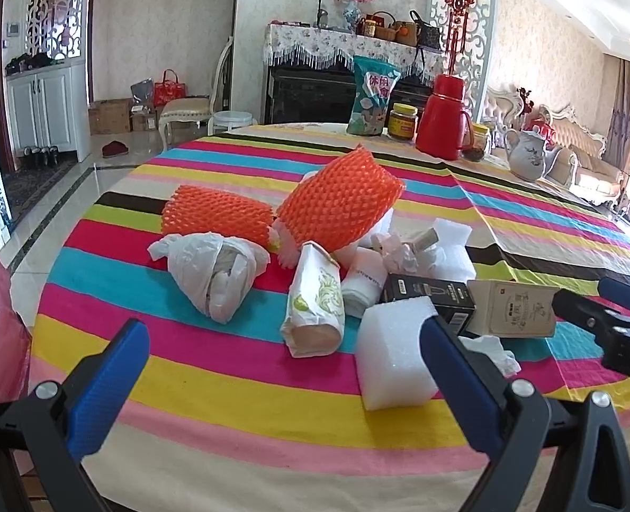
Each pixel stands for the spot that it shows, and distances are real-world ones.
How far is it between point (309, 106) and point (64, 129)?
2.267 m

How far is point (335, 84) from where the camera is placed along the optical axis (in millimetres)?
2261

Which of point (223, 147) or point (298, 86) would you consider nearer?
point (223, 147)

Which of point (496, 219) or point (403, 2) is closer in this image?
point (496, 219)

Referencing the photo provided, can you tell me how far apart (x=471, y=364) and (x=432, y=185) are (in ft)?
2.032

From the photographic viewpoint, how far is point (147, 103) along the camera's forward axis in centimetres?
319.9

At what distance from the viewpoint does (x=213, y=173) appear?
0.544m

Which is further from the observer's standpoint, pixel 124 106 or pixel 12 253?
pixel 124 106

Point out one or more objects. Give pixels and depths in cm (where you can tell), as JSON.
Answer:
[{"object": "paper roll pack", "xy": [313, 307], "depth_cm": 24.8}, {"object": "striped table", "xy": [234, 389], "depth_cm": 22.2}, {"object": "red thermos", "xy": [443, 124], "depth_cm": 79.1}, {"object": "black box", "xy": [431, 290]}, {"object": "white teapot", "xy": [530, 153], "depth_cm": 78.0}, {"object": "snack bag", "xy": [374, 95], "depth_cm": 83.1}]

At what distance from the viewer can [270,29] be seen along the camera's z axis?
1.953 meters

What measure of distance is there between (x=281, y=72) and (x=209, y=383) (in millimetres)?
2411

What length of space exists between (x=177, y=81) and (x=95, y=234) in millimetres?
3867

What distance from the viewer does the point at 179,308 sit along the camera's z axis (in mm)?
279

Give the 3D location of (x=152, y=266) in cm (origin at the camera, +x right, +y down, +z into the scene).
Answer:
(-17.4, 1.3, 32.0)

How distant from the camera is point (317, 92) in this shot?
229.8cm

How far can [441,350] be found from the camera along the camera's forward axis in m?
0.100

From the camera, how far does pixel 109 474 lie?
142 millimetres

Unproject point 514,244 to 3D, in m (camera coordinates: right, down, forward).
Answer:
(0.340, -0.012, 0.480)
